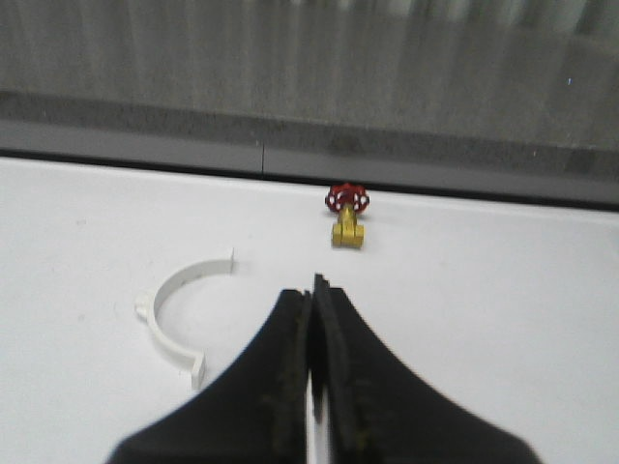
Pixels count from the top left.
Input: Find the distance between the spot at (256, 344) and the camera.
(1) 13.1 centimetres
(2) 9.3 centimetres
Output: 2
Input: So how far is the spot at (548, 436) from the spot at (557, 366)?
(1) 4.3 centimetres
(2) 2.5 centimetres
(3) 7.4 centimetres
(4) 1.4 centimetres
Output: 3
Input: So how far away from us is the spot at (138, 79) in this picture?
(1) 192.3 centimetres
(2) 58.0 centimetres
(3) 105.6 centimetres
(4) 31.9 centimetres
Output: 2
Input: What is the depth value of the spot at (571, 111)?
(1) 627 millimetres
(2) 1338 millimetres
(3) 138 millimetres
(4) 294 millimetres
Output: 1
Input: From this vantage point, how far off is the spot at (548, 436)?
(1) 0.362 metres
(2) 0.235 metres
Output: 1
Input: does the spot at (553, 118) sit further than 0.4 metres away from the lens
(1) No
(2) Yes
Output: 2
